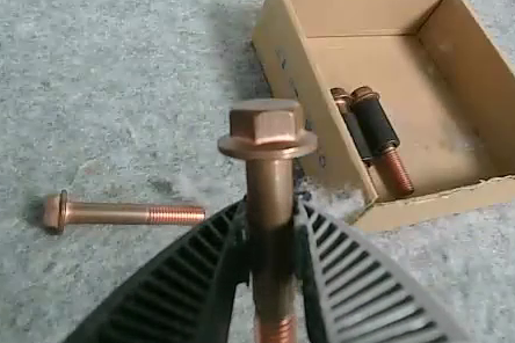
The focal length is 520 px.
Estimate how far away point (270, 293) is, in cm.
11.4
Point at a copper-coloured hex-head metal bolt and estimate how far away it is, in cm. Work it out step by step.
Pixel: (63, 212)
Opposite edges: (44, 212), (180, 205)
Size in pixels = √((180 − 44)² + (212 − 205)²) = 136 px
True size ≈ 6.2 cm
Distance = focal length × true size / size in pixels = 520 × 6.2 / 136 = 23.7 cm
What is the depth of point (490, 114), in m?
0.365
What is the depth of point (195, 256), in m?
0.105
